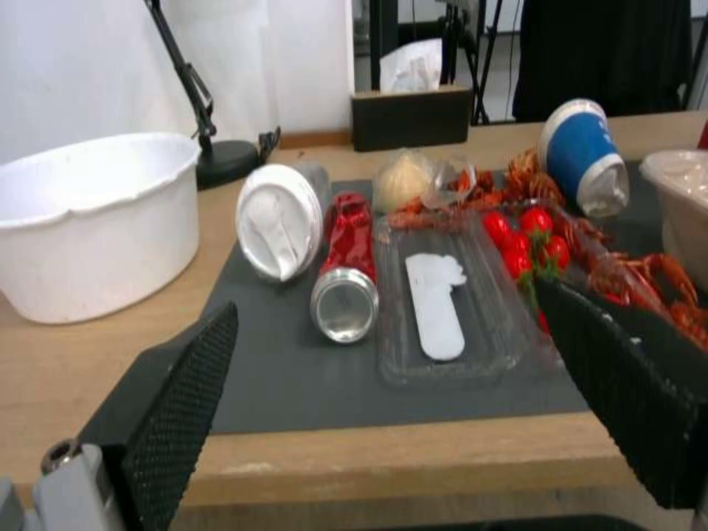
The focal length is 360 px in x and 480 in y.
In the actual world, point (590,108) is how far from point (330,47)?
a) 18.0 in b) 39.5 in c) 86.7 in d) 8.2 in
a) 18.0 in
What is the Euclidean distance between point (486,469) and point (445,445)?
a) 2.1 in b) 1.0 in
b) 1.0 in
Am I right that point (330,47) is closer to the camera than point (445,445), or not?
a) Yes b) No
b) No
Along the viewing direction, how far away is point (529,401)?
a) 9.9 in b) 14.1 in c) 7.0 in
a) 9.9 in
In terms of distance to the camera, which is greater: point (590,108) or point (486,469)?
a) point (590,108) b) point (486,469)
a) point (590,108)
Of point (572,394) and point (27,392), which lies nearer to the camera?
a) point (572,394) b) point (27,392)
a) point (572,394)
